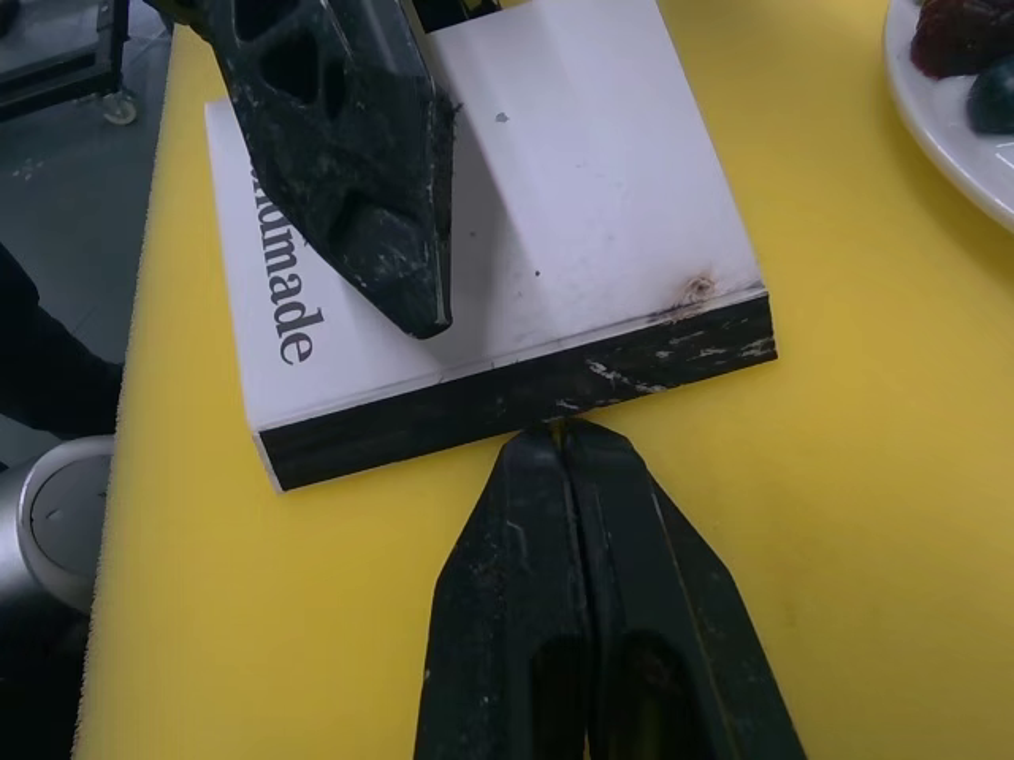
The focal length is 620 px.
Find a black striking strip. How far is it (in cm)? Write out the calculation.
Location: (670, 355)
Edge pixels: (271, 463), (772, 326)
Apparent size = sqrt((772 - 271)**2 + (463 - 326)**2) = 519 px
True size ~ 8.5 cm
Distance = focal length * true size / apparent size = 620 * 8.5 / 519 = 10.2 cm
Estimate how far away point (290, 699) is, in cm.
8.8
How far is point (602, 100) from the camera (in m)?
0.110
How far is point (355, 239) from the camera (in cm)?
7.6
